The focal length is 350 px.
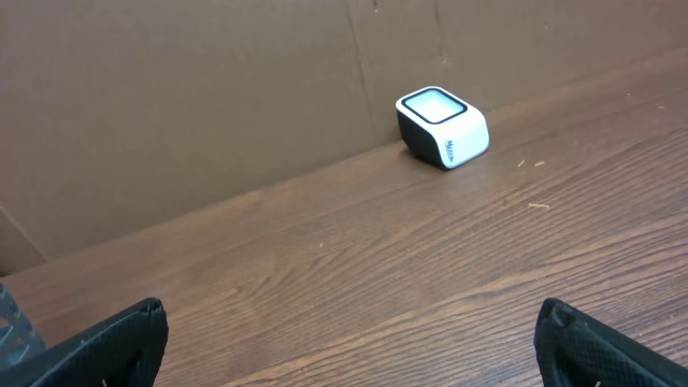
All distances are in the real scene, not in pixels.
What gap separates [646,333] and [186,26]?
613mm

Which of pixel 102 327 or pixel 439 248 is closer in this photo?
pixel 102 327

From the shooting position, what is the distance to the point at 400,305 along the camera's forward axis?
1.035ft

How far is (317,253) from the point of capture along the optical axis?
416 millimetres

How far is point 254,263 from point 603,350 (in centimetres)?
40.4

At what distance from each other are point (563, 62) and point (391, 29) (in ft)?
1.122

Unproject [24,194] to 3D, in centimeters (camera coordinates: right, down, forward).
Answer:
(-52.3, -0.1, 56.1)

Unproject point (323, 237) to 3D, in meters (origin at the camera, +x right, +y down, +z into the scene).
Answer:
(-0.029, 0.054, 0.442)

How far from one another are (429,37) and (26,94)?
618mm

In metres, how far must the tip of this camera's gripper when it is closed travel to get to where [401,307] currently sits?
0.233

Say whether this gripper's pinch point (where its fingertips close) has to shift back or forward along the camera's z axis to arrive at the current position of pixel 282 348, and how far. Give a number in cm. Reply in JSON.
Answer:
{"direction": "forward", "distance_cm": 21.4}

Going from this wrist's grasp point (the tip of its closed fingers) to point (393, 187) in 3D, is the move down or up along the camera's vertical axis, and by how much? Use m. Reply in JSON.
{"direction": "up", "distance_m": 0.044}

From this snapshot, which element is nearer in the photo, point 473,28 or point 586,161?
point 586,161

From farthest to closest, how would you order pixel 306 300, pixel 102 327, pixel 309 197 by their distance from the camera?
pixel 309 197
pixel 306 300
pixel 102 327

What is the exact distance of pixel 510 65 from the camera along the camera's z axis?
2.047 feet

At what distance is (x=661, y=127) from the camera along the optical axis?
0.446 meters

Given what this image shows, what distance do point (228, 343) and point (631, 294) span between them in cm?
34.4

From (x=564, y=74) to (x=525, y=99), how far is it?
95 millimetres

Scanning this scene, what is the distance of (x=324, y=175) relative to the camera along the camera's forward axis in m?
0.596

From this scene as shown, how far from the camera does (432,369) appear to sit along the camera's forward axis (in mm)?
257

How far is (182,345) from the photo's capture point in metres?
0.345

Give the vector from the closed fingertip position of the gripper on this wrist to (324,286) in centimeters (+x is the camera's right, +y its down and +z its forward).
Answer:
(-2.2, 6.2, 26.9)

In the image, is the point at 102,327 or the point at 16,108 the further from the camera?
the point at 16,108

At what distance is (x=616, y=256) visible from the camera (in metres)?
0.297

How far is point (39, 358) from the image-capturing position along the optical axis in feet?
0.210

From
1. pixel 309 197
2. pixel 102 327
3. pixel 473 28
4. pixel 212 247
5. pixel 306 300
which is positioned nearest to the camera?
pixel 102 327

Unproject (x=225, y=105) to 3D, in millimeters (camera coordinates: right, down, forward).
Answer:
(-194, -143, 560)
